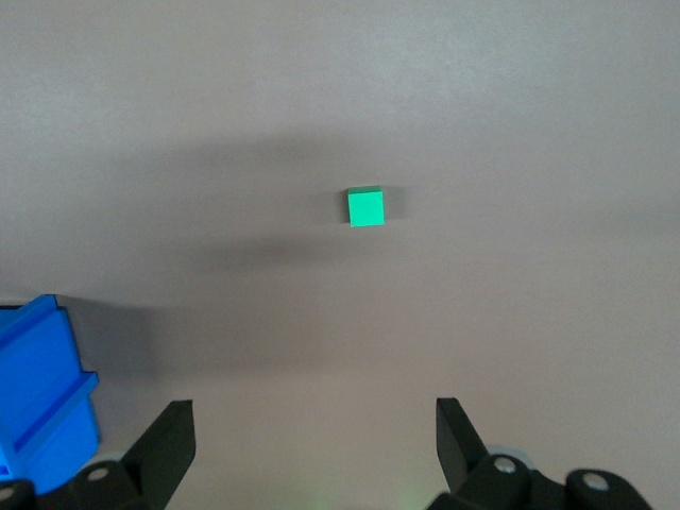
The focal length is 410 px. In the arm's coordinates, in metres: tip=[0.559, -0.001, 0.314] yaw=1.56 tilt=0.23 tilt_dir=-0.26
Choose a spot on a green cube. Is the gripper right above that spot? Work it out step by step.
Green cube: pixel (367, 209)
Going straight down, the gripper lands at: (345, 215)
Gap right in the picture ≈ 0.023 m
Gap up in the picture ≈ 0.012 m
Picture right, in the arm's axes = (cos(yaw), sin(yaw)) = (cos(1.56), sin(1.56)) = (0.011, 1.000)
Picture up, in the arm's axes = (-sin(yaw), cos(yaw)) = (-1.000, 0.011)
Move = gap right × picture right + gap up × picture up = 0.023 × (0.011, 1.000) + 0.012 × (-1.000, 0.011) = (-0.012, 0.023) m
New position = tip + move = (0.559, -0.001) + (-0.012, 0.023) = (0.547, 0.022) m
Length of the move = √((-0.012)² + 0.023²) = 0.026 m
Lined up (within 0.02 m)? 0.026 ≥ 0.02, so no
